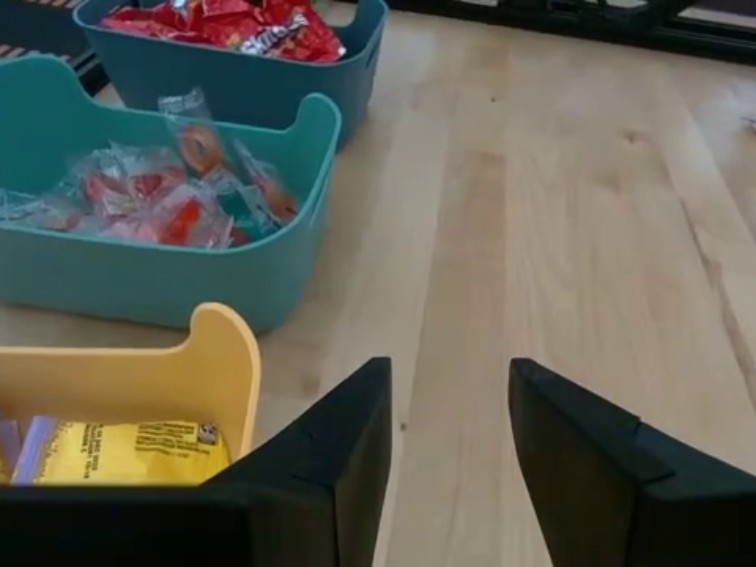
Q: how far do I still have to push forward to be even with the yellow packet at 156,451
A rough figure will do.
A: 7 centimetres
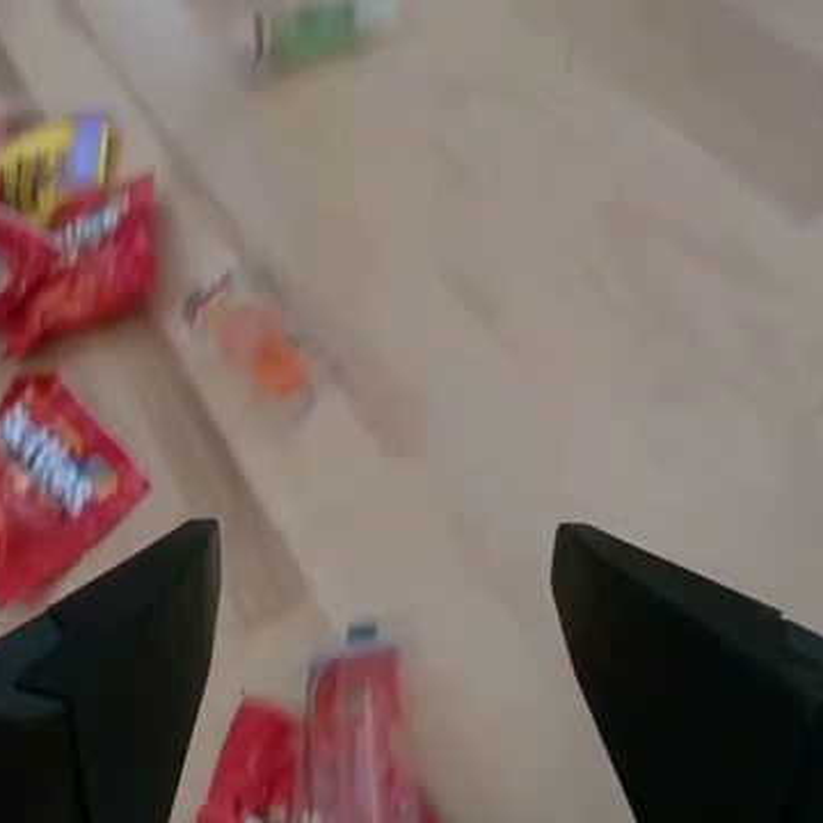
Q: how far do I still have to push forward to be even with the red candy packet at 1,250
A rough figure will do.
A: 22 centimetres
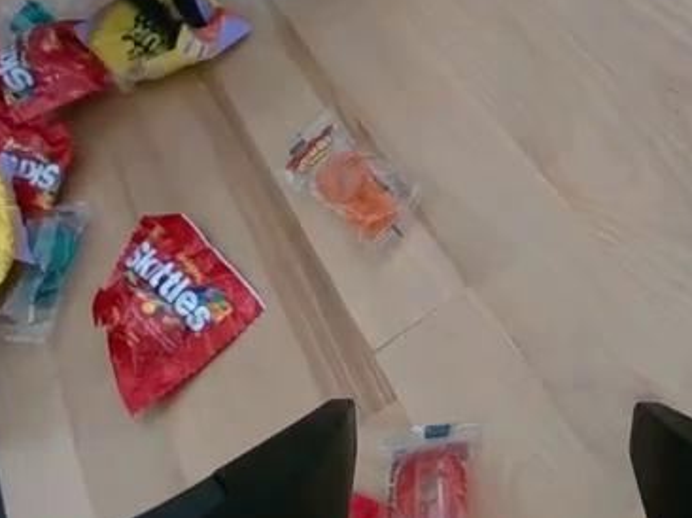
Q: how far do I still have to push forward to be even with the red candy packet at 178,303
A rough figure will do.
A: 15 centimetres
